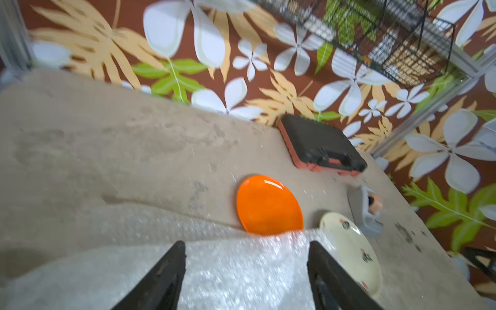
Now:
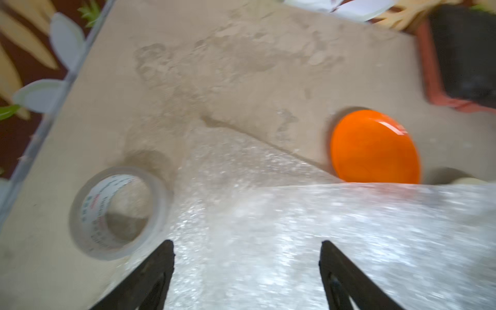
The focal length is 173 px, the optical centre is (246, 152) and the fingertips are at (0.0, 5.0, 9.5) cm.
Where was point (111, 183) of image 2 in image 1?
out of view
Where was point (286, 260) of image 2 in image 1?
out of view
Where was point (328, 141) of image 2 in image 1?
[235, 203]
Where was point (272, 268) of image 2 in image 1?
out of view
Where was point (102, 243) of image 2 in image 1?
out of view
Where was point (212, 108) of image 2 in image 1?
[118, 187]
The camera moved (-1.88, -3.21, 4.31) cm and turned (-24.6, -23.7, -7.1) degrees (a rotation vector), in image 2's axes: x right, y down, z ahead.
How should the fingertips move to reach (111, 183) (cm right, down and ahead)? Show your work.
In image 1: out of view, so can't triangulate
Depth: about 21.5 cm
Right of the camera: about -16.7 cm
Down from the camera: about 3.6 cm
Offset = (right, down, depth) - fingertips = (-16.7, 3.6, 21.5) - (0.0, 5.0, 9.5) = (-16.7, -1.4, 12.0) cm
Between the fingers? no
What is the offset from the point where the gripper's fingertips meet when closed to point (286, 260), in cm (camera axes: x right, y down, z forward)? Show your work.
In image 1: out of view, so can't triangulate
Depth: about 23.7 cm
Right of the camera: about 5.5 cm
Down from the camera: about 13.8 cm
Offset = (right, down, depth) - fingertips = (5.5, 13.8, 23.7) - (0.0, 5.0, 9.5) = (5.5, 8.8, 14.2) cm
Between the fingers? no
